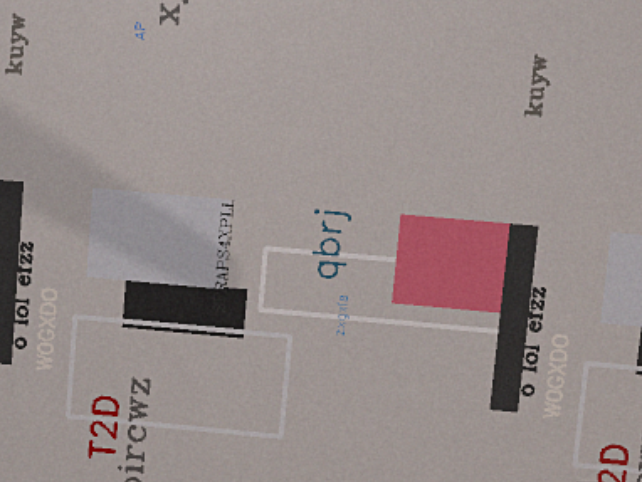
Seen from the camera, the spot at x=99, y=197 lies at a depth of 163 millimeters.
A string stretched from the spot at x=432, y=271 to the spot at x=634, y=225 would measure 45 millimeters.
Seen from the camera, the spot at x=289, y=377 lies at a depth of 169 millimeters.
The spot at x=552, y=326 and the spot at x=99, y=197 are 104 millimeters apart.
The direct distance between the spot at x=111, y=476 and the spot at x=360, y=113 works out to 99 millimeters.
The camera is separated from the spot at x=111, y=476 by 167 millimeters.
